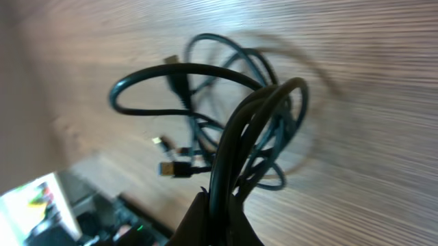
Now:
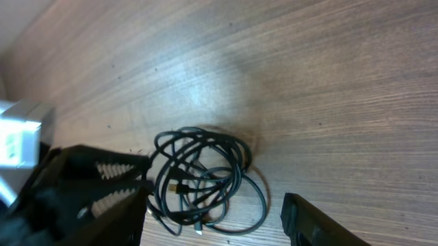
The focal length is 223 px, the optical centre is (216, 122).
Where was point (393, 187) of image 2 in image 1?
out of view
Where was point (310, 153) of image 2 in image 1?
[412, 112]
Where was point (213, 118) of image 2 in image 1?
[254, 27]
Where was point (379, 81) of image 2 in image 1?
out of view
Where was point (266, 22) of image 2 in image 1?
out of view
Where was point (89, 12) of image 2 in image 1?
out of view
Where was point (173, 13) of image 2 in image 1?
out of view
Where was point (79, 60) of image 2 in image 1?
out of view
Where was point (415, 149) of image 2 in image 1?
out of view
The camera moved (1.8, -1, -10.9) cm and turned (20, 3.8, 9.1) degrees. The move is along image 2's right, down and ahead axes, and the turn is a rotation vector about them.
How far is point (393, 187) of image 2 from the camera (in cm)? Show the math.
In image 1: out of view, so can't triangulate
Depth by eye ~ 23.7 cm
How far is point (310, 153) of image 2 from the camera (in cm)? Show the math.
In image 1: (412, 112)
Lens distortion: small
With the camera's turn undone = (412, 112) rotated by (-20, -3.8, -9.1) degrees = (393, 160)
Disparity in x = 393 - 310 = 83 px
Pixels from centre = 393 - 216 = 177 px
Depth = (focal length * move right - pixels from centre * move ahead) / disparity = (223 * 1.8 - 177 * (-10.9)) / 83 = (401.4 - (-1929.3)) / 83 = 2330.7 / 83 = 28.1 cm
